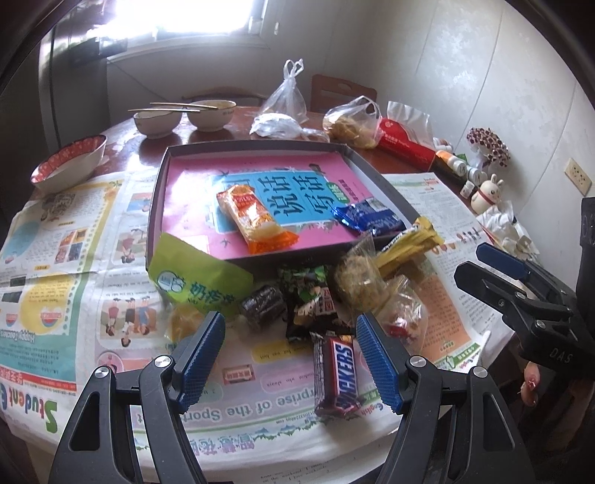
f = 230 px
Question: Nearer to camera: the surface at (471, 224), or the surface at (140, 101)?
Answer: the surface at (471, 224)

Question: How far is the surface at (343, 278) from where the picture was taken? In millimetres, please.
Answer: 187 mm

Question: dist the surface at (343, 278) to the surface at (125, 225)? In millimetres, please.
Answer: 244 mm

